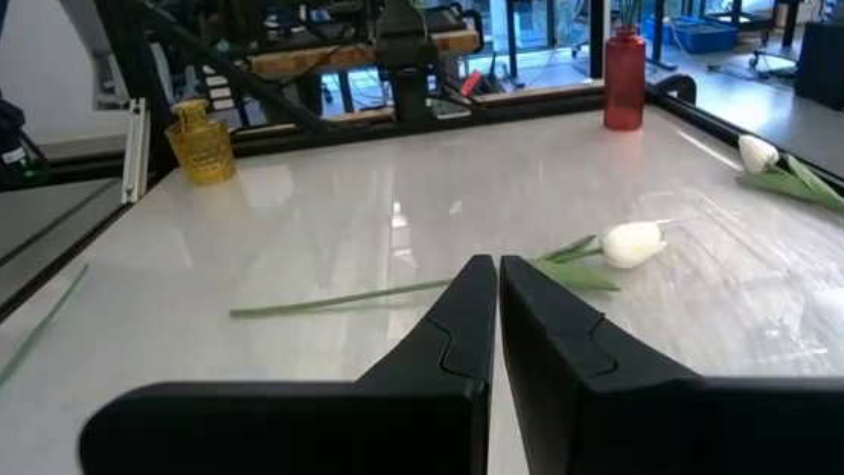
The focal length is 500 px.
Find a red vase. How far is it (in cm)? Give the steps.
Location: (625, 46)
Edge pixels: (622, 130), (626, 28)
Size in the image = sqrt((626 - 622)^2 + (130 - 28)^2) = 102 px
True size: about 13.1 cm
Depth = focal length * true size / size in the image = 500 * 13.1 / 102 = 64.2 cm
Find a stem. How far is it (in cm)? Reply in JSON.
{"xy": [276, 309], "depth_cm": 37.9}
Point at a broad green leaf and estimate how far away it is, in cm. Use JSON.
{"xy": [575, 276], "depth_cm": 36.7}
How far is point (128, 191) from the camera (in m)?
0.62
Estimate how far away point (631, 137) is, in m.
0.64
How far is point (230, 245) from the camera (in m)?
0.48
